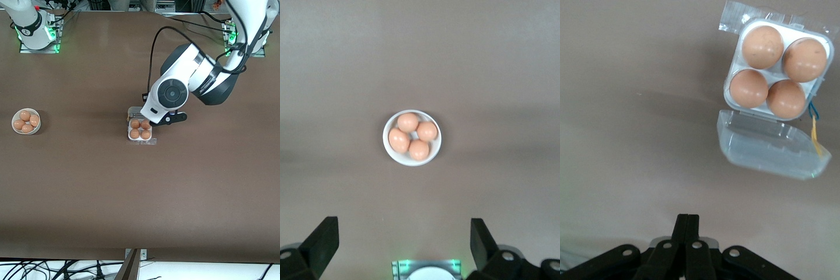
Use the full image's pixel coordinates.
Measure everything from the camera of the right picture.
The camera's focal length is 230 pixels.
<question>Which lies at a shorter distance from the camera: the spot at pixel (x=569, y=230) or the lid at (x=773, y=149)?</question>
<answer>The lid at (x=773, y=149).</answer>
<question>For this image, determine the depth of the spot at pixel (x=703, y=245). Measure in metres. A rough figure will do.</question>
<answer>About 0.12 metres.</answer>
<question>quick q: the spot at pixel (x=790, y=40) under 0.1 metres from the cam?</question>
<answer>No.</answer>
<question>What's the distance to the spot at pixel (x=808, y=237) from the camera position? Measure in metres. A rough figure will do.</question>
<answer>About 0.47 metres.</answer>
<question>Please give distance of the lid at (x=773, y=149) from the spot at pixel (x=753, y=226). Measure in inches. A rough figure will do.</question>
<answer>About 10 inches.</answer>
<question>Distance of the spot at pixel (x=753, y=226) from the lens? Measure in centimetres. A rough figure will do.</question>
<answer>About 46 centimetres.</answer>
